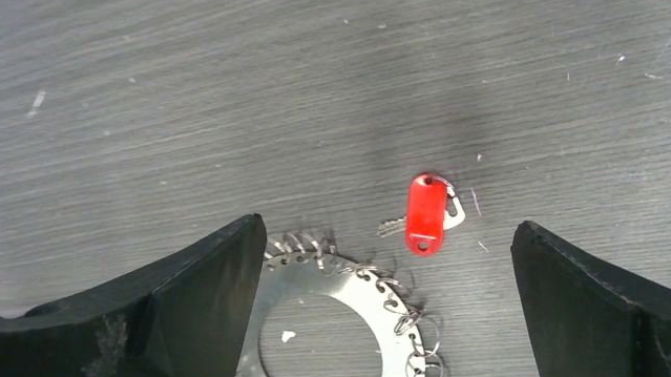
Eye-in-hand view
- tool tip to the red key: 12 cm
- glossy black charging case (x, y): Not found
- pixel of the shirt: Not in the image
